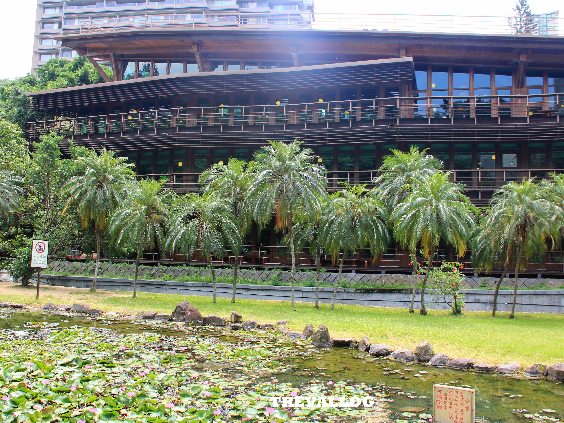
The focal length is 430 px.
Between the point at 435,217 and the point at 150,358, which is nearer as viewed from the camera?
the point at 150,358

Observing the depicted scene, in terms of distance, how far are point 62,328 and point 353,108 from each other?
2432 cm

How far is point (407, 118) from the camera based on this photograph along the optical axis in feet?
97.4

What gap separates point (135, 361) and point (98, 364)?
3.04ft

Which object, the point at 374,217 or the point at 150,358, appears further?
the point at 374,217

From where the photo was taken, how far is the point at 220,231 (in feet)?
72.2

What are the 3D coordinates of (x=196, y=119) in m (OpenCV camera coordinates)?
(-6.95, -7.50, 34.72)

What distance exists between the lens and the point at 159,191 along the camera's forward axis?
26.4m

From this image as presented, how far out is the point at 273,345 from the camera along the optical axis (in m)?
12.8

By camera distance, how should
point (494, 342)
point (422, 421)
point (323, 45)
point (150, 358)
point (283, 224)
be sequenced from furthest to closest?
point (323, 45), point (283, 224), point (494, 342), point (150, 358), point (422, 421)

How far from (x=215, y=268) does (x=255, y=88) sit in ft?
46.7

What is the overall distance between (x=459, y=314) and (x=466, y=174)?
14826 mm

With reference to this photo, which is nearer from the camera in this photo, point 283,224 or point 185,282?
point 283,224

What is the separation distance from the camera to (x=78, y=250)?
103ft

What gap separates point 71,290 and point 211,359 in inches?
746

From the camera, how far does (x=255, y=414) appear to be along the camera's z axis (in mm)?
6803

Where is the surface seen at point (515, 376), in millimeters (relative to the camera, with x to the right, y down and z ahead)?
(5550, 3929, 10170)

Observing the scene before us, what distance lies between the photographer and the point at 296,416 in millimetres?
6983

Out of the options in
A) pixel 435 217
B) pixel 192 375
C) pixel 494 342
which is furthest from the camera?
pixel 435 217

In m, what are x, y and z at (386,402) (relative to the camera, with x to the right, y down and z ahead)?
(1.92, 3.52, 7.92)

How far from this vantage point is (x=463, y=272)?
84.8ft

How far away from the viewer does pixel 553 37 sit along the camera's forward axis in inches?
1178

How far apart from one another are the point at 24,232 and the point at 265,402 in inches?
1239
